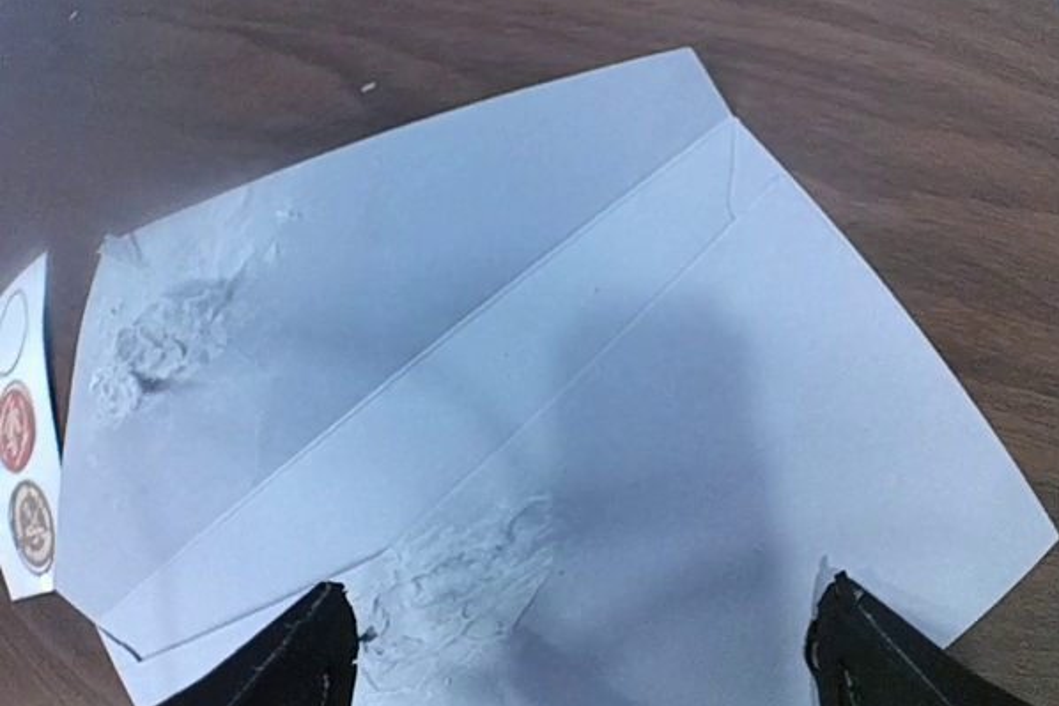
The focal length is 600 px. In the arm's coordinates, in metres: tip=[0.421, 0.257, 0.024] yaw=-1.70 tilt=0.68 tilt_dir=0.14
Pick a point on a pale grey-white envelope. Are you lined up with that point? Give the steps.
Pale grey-white envelope: at (533, 329)
Going straight down, the gripper lands at: (597, 611)
Error right in the picture ≈ -0.011 m
Error up in the picture ≈ 0.054 m
Picture right, in the arm's axes = (cos(yaw), sin(yaw)) = (cos(-1.70), sin(-1.70)) = (-0.129, -0.992)
Picture up, in the arm's axes = (-sin(yaw), cos(yaw)) = (0.992, -0.129)
Move = error right × picture right + error up × picture up = -0.011 × (-0.129, -0.992) + 0.054 × (0.992, -0.129) = (0.055, 0.004) m
Target = tip + move = (0.421, 0.257) + (0.055, 0.004) = (0.476, 0.261) m
Distance to move = √(0.055² + 0.004²) = 0.055 m
Lined up (within 0.02 m)? 0.055 ≥ 0.02, so no
